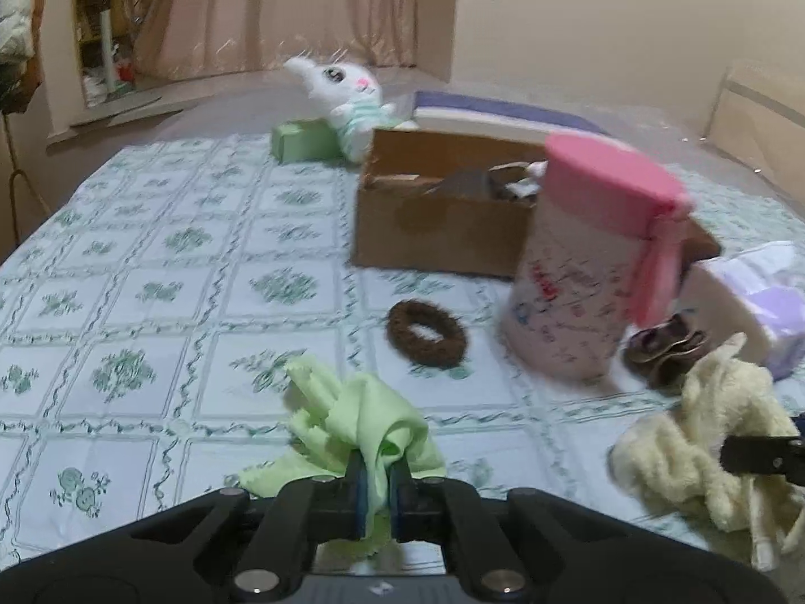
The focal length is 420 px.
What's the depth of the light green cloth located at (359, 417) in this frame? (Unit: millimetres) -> Close to 155 millimetres.
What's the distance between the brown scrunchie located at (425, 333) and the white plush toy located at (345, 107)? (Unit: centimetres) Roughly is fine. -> That's roughly 35 centimetres.
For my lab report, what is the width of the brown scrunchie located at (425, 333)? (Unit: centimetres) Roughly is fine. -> Just about 5 centimetres.
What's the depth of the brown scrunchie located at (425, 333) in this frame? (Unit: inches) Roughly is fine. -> Its depth is about 11 inches.
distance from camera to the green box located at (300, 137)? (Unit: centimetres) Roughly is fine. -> Depth: 50 centimetres.
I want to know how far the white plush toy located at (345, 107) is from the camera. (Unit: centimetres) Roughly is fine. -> Approximately 45 centimetres.
